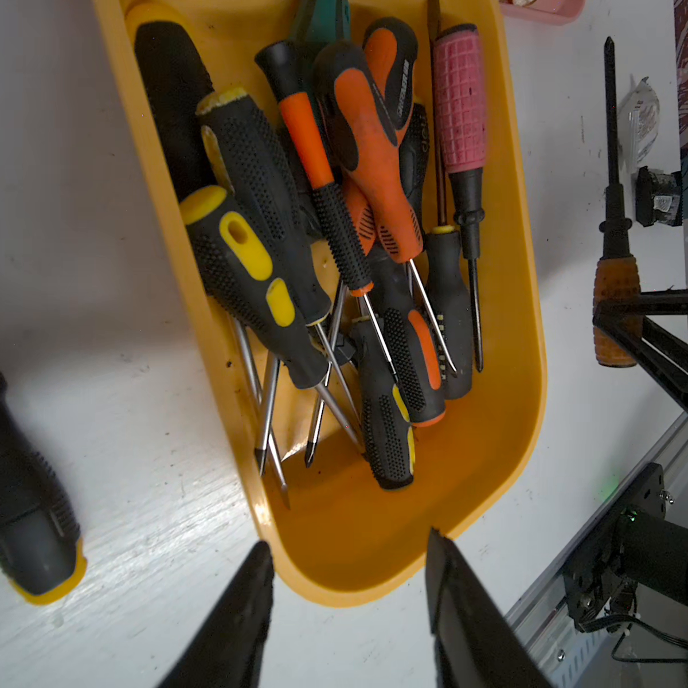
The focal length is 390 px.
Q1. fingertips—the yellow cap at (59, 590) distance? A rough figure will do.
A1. It's 11 cm.

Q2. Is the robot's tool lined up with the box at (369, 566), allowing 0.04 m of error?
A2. Nope

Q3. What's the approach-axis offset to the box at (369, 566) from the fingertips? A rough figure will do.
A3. Approx. 4 cm.

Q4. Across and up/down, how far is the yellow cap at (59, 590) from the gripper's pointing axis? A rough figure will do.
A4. Move 10 cm left and 4 cm down.

